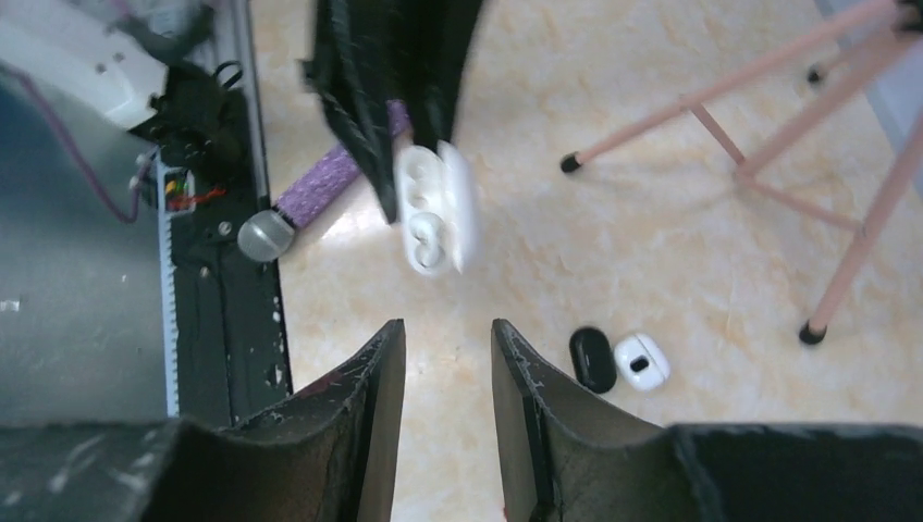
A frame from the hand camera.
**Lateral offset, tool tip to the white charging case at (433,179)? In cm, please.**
Looks like 1.0 cm left.

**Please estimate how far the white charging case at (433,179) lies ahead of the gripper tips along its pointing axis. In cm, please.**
10.9 cm from the fingertips.

